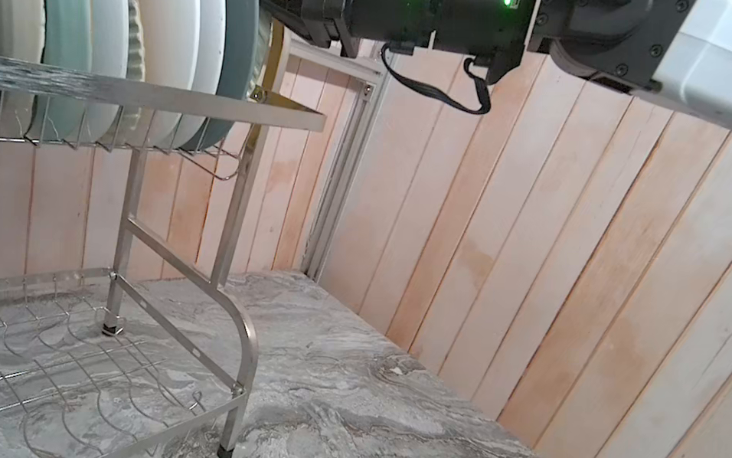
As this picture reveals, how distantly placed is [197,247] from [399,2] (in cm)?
60.3

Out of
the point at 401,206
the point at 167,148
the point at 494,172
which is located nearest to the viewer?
the point at 167,148

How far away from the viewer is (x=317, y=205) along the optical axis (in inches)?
40.76

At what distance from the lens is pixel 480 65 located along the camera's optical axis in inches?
14.89

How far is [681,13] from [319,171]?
729 millimetres

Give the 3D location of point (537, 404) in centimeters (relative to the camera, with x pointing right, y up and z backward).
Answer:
(25.9, -26.0, -82.9)

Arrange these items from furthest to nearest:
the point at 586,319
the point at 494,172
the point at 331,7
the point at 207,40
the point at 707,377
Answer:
the point at 494,172
the point at 586,319
the point at 707,377
the point at 331,7
the point at 207,40

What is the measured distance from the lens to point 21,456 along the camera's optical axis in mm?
391

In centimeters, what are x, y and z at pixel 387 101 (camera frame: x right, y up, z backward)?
(3.0, 21.2, -99.8)

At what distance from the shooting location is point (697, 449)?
72.0 centimetres

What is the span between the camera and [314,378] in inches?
27.31

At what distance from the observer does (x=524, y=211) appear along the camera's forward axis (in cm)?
86.0

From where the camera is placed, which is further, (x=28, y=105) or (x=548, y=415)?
(x=548, y=415)

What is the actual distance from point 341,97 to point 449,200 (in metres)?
0.262

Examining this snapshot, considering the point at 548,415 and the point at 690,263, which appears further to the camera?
the point at 548,415

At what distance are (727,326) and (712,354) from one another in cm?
3.7

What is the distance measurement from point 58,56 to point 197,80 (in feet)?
0.293

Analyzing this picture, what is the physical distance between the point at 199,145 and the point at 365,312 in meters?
0.666

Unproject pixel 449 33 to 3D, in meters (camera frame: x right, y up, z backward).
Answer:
(0.049, 0.115, -0.362)

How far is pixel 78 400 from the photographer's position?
0.477 meters

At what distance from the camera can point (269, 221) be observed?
37.46 inches

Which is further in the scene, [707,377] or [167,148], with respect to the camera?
[707,377]

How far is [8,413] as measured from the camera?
1.394 ft
